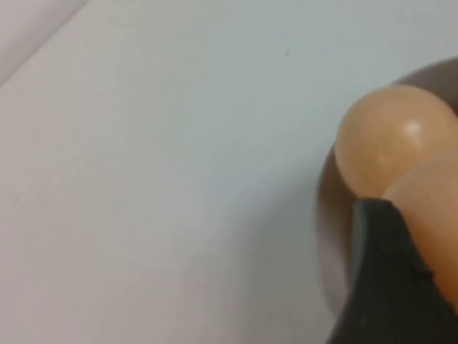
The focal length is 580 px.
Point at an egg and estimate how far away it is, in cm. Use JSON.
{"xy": [400, 125], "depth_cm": 18.2}
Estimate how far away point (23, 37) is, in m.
0.408
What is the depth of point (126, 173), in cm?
31.5
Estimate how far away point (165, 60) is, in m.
0.348
